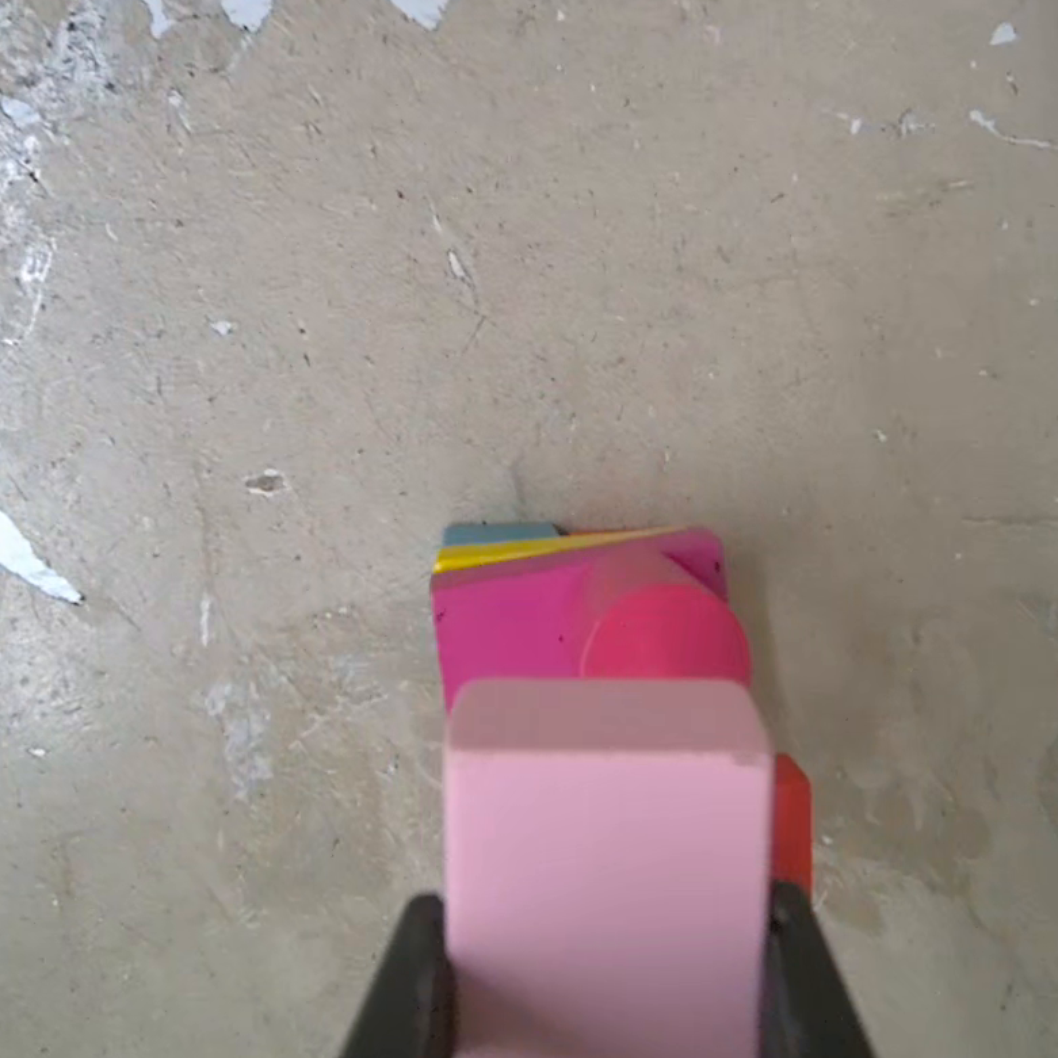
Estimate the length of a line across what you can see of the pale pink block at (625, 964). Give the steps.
Physical span ≈ 2.7 cm
Edges: (453, 964), (760, 964)
Apparent span = 760 - 453 = 307 px
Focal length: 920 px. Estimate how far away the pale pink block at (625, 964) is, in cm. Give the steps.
Depth = focal length · physical span / apparent span = 920 · 2.7 / 307 = 8.1 cm
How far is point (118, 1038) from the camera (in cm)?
23.7
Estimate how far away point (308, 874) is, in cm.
24.0
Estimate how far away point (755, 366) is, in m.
0.246
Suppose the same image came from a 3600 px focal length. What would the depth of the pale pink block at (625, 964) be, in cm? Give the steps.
Depth = focal length · physical span / apparent span = 3600 · 2.7 / 307 = 31.7 cm
